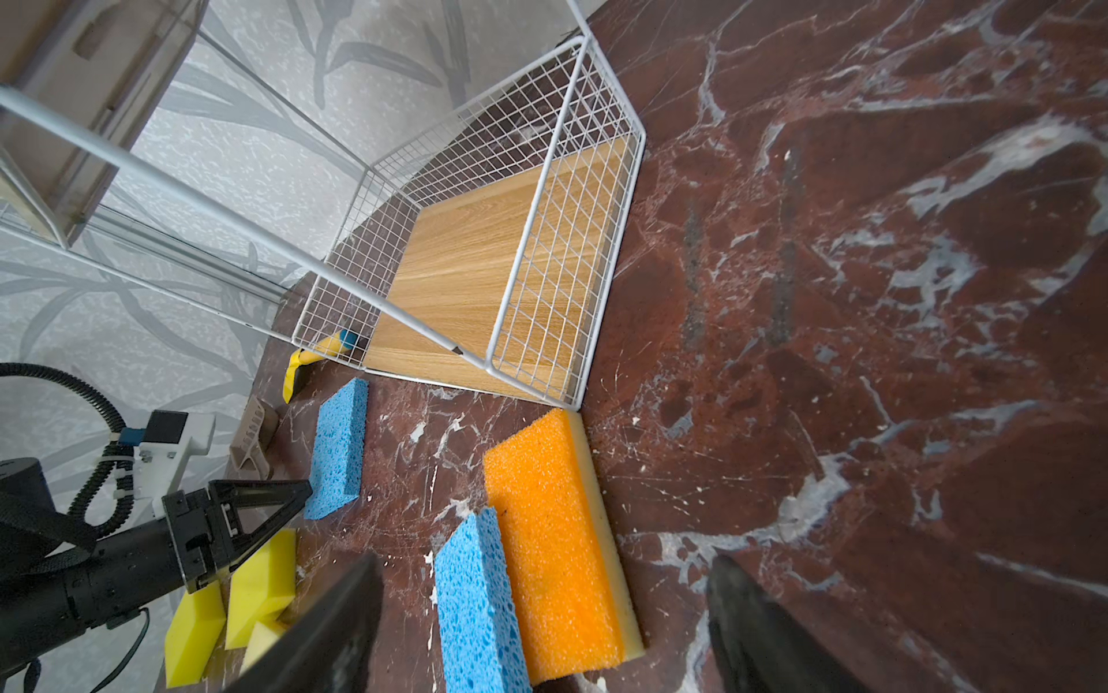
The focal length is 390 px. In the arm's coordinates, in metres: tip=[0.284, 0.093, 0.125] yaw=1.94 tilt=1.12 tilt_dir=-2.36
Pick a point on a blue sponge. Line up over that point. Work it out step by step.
Blue sponge: pixel (474, 605)
Going straight down, the gripper lands at: (703, 572)
Gap right in the picture ≈ -0.112 m
Gap up in the picture ≈ -0.012 m
Picture right, in the arm's axes = (cos(yaw), sin(yaw)) = (cos(1.94), sin(1.94)) = (-0.361, 0.933)
Picture up, in the arm's axes = (-sin(yaw), cos(yaw)) = (-0.933, -0.361)
Move = gap right × picture right + gap up × picture up = -0.112 × (-0.361, 0.933) + (-0.012) × (-0.933, -0.361) = (0.052, -0.100) m
Target = tip + move = (0.284, 0.093) + (0.052, -0.100) = (0.336, -0.007) m
Distance to move = √(0.052² + (-0.100)²) = 0.113 m
Already lined up (within 0.02 m)? 0.113 ≥ 0.02, so no
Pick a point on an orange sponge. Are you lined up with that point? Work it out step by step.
Orange sponge: pixel (551, 540)
Going straight down, the gripper lands at: (703, 572)
Gap right in the picture ≈ -0.068 m
Gap up in the picture ≈ 0.016 m
Picture right, in the arm's axes = (cos(yaw), sin(yaw)) = (cos(1.94), sin(1.94)) = (-0.361, 0.933)
Picture up, in the arm's axes = (-sin(yaw), cos(yaw)) = (-0.933, -0.361)
Move = gap right × picture right + gap up × picture up = -0.068 × (-0.361, 0.933) + 0.016 × (-0.933, -0.361) = (0.010, -0.069) m
Target = tip + move = (0.284, 0.093) + (0.010, -0.069) = (0.294, 0.024) m
Distance to move = √(0.010² + (-0.069)²) = 0.070 m
Lined up (within 0.02 m)? 0.070 ≥ 0.02, so no
